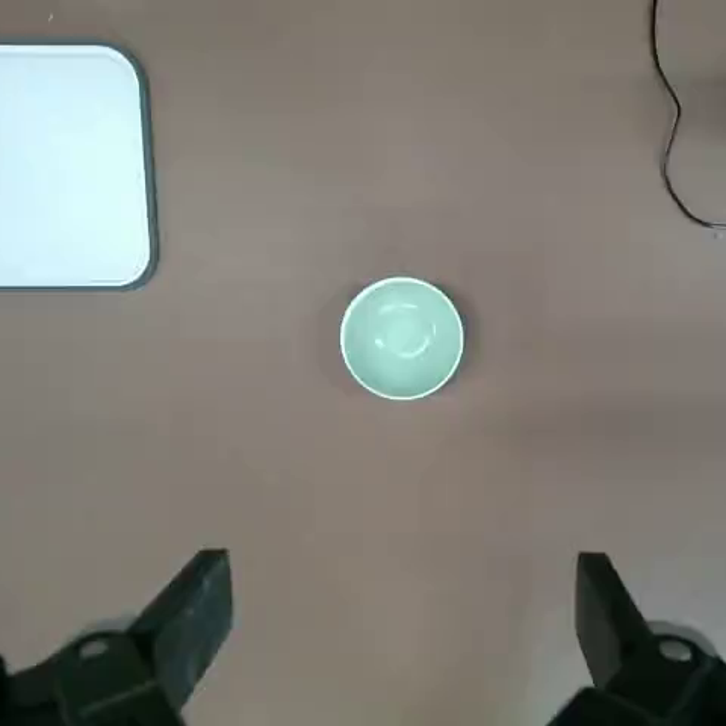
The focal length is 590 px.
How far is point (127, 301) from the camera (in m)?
0.628
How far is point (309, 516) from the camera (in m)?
0.660
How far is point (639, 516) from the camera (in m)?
0.655
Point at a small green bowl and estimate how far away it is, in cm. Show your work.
Pixel: (404, 339)
Endpoints: (339, 338), (463, 338)
Size in the image = 463 − 339 = 124 px
Actual size ≈ 12.5 cm
Distance = focal length × actual size / size in the image = 590 × 12.5 / 124 = 59.5 cm
